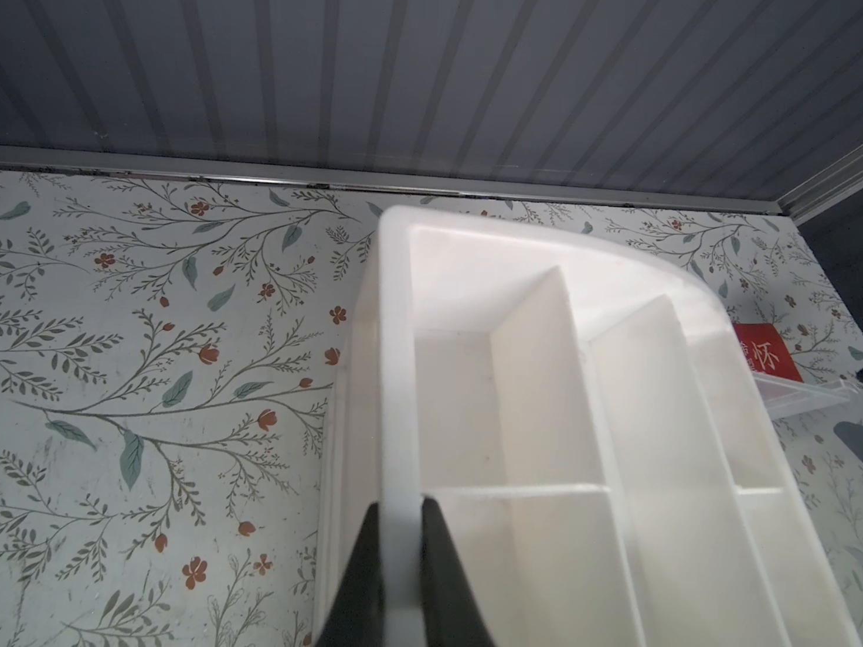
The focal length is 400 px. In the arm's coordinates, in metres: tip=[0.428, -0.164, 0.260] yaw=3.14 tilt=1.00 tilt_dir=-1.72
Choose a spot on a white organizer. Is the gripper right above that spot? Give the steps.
White organizer: at (488, 303)
Going straight down, the gripper lands at: (400, 515)
Error right in the image: about 0.048 m
Error up in the image: about 0.078 m
Image right, in the arm's axes = (cos(yaw), sin(yaw)) = (cos(3.14), sin(3.14)) = (-1.000, 0.002)
Image up, in the arm's axes = (-sin(yaw), cos(yaw)) = (-0.002, -1.000)
Move = error right * image right + error up * image up = 0.048 * (-1.000, 0.002) + 0.078 * (-0.002, -1.000) = (-0.048, -0.078) m
Target = tip + move = (0.428, -0.164) + (-0.048, -0.078) = (0.380, -0.242) m
Distance to move = sqrt((-0.048)^2 + (-0.078)^2) = 0.092 m
Lined up (within 0.02 m)? 0.092 >= 0.02, so no
